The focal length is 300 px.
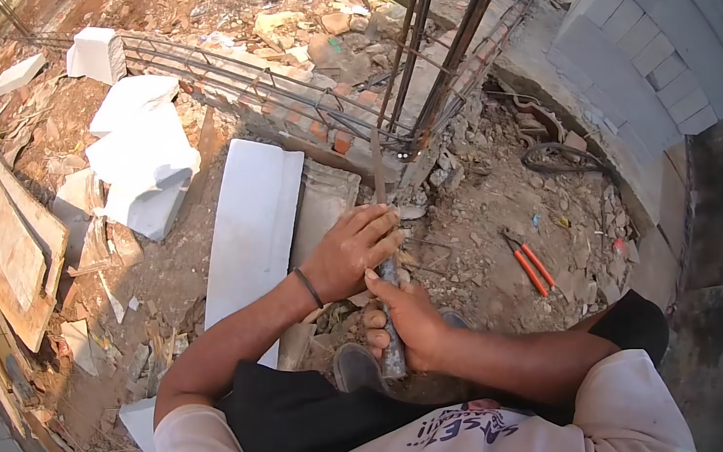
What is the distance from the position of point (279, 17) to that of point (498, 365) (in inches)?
44.16

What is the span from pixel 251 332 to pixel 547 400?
0.383 m

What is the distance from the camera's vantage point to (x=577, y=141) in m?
0.804

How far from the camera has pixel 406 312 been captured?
0.993ft

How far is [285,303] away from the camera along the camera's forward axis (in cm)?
35.4

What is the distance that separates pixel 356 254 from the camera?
0.353m

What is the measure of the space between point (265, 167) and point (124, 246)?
1.573ft

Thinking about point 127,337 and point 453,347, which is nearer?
point 453,347

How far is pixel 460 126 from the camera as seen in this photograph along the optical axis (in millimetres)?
863

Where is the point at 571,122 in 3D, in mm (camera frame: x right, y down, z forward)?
(731, -348, 792)

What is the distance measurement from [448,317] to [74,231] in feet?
3.398

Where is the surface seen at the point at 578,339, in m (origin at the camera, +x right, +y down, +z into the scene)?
(0.259, 0.133, 0.264)

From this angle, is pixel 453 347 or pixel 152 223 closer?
pixel 453 347

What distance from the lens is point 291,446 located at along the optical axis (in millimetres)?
236

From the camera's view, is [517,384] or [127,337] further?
[127,337]

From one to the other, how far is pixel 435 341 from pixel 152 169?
680mm

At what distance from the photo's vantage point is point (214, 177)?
2.467 ft

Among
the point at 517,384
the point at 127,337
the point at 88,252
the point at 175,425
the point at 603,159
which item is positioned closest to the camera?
the point at 175,425

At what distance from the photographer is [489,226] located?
0.762 m

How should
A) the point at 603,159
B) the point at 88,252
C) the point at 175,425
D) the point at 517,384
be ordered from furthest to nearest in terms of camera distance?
1. the point at 603,159
2. the point at 88,252
3. the point at 517,384
4. the point at 175,425

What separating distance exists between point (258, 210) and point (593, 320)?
0.754 m

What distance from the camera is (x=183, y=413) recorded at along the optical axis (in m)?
0.218

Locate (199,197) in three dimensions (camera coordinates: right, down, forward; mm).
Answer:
(-448, -79, 736)
